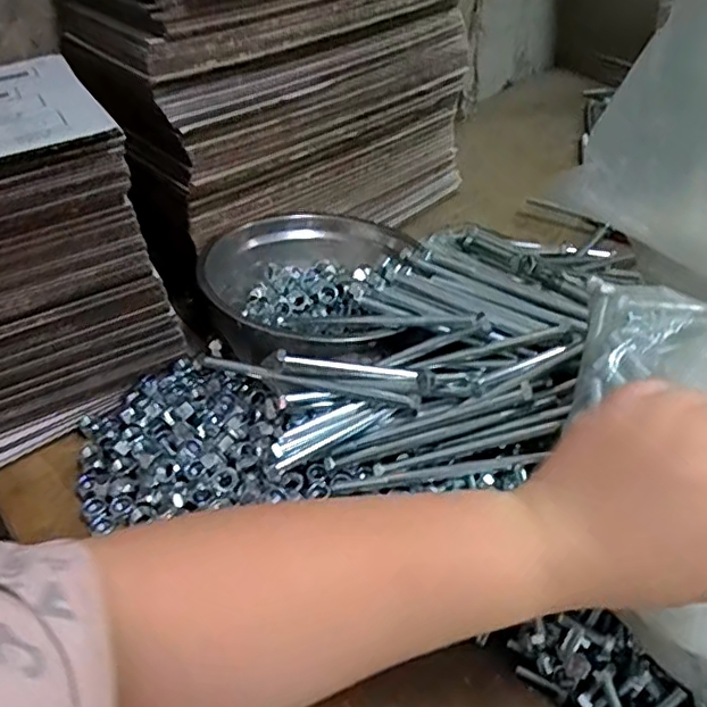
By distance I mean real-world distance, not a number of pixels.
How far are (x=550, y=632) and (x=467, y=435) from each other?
0.15 m

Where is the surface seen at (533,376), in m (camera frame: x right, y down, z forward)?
(0.127, 0.016, 0.478)

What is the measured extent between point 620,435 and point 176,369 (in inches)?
16.40

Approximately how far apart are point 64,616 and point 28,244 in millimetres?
322

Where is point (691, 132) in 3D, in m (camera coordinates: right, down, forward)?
(0.218, -0.143, 0.439)

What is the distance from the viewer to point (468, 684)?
1.281 ft

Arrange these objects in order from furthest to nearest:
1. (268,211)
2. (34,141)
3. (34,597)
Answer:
1. (268,211)
2. (34,141)
3. (34,597)

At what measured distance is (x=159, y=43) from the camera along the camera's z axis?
519mm

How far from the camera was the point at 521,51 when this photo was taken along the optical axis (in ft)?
3.66

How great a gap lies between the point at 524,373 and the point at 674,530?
23.7cm

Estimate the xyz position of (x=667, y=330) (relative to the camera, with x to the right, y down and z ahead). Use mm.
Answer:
(189, -14, 408)

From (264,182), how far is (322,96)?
0.10 m

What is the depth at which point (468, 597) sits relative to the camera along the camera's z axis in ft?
0.85

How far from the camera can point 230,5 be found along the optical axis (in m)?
0.54

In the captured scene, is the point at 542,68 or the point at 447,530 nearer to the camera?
the point at 447,530

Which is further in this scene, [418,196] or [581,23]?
[581,23]

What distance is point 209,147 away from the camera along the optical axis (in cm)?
58.1

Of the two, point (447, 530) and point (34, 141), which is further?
point (34, 141)

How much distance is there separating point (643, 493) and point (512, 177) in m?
0.66

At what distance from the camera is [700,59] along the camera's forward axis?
0.41 meters

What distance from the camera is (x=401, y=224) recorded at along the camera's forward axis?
79.9 centimetres

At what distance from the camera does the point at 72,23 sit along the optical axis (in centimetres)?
64.6

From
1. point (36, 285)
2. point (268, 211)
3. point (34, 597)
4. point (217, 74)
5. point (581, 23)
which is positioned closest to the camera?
point (34, 597)
